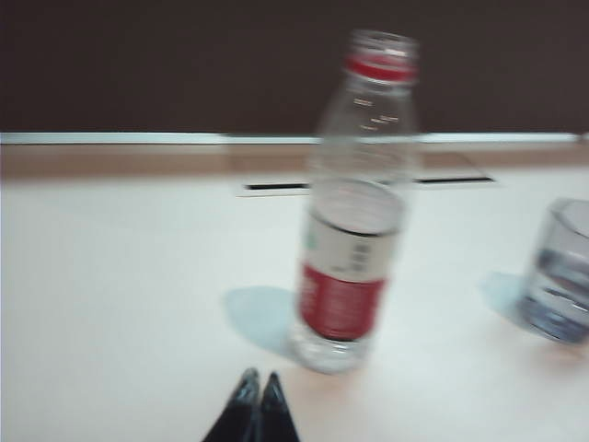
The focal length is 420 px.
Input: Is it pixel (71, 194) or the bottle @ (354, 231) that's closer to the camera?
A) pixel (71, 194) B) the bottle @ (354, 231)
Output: B
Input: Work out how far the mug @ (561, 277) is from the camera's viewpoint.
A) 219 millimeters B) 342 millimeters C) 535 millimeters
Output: B
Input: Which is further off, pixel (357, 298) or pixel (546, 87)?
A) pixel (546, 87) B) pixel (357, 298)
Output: A
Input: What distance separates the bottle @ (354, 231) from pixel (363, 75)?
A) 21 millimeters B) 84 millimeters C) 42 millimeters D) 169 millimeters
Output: B
